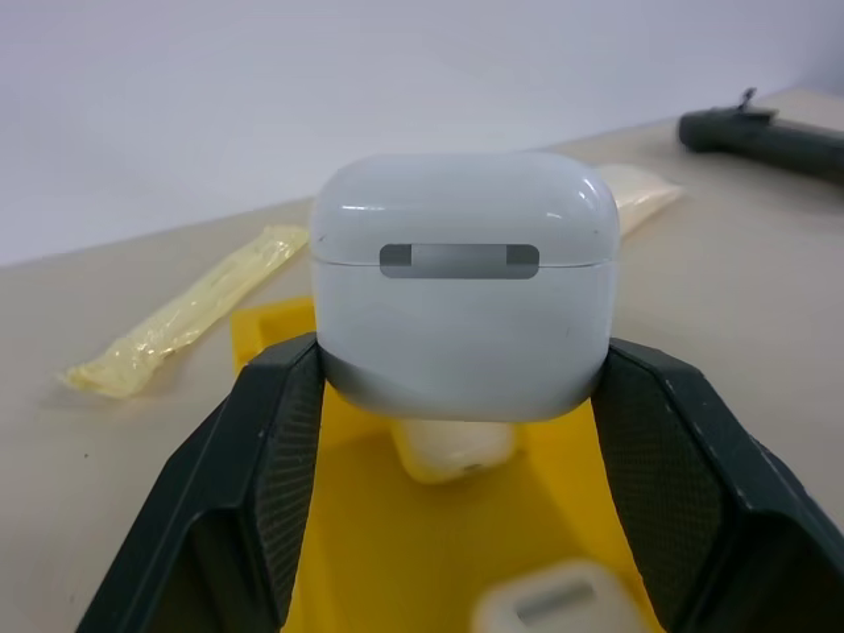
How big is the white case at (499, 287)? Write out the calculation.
Real size ≈ 5.0 cm
Edges: (314, 287), (613, 287)
Size in pixels = 613 - 314 = 299 px
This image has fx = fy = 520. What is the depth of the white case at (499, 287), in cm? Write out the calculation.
Distance from the camera = focal length × real size / size in pixels = 520 × 5.0 / 299 = 8.7 cm
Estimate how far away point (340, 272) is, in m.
0.09
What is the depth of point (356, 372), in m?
0.09
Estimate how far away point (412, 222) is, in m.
0.08
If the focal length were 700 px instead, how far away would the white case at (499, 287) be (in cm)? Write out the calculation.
Distance from the camera = focal length × real size / size in pixels = 700 × 5.0 / 299 = 11.7 cm
